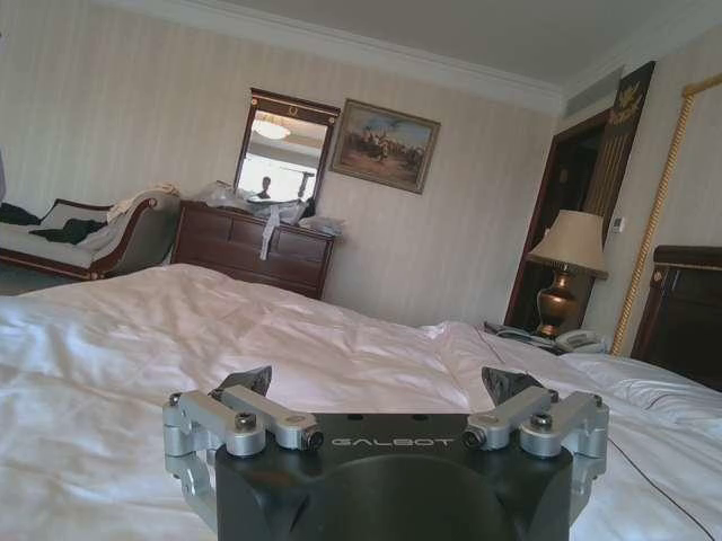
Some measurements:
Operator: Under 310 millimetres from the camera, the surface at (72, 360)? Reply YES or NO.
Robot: NO
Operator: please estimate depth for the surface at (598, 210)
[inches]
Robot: 107.6 inches
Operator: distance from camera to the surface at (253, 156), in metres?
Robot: 3.724 metres
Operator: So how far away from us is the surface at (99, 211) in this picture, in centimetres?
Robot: 369.4 centimetres
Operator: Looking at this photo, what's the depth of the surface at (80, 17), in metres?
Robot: 3.649 metres
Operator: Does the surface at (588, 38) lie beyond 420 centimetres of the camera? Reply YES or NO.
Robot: NO
